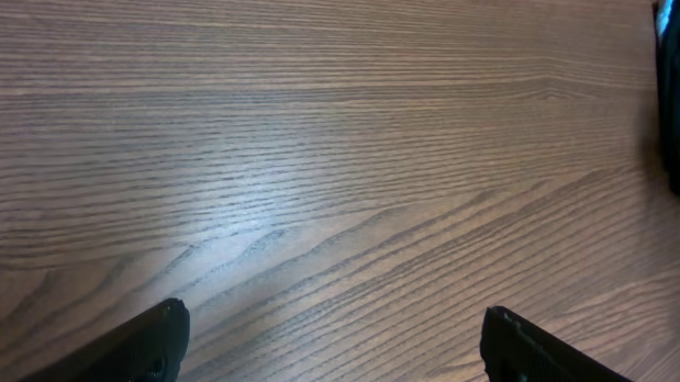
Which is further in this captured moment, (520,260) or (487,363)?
(520,260)

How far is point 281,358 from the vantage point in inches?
8.36

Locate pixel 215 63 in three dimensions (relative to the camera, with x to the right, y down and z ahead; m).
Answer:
(-0.078, -0.080, 0.223)

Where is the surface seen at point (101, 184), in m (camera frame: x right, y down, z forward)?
(-0.127, -0.003, 0.187)

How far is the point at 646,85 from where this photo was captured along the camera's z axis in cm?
44.5

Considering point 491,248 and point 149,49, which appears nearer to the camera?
point 149,49

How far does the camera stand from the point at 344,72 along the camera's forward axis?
26.2 centimetres

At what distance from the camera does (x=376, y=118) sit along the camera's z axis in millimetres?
267

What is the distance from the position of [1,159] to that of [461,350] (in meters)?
0.307

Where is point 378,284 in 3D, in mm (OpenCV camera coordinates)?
(27, 65, 247)

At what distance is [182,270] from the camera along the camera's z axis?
197 mm

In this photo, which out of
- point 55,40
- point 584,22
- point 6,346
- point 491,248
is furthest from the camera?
point 584,22

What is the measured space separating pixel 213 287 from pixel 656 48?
0.608 meters

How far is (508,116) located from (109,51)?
31.3 cm

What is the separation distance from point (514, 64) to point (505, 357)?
1.096ft

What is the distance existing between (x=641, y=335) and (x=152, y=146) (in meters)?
0.478

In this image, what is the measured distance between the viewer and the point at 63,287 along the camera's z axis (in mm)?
174

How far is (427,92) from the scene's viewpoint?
293 millimetres

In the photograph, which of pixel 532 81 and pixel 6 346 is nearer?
pixel 6 346

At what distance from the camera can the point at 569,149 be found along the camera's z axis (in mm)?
360

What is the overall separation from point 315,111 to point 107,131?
0.411 feet

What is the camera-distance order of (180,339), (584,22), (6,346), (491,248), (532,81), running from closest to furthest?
(180,339) → (6,346) → (491,248) → (532,81) → (584,22)

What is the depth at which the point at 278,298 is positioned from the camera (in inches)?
8.54
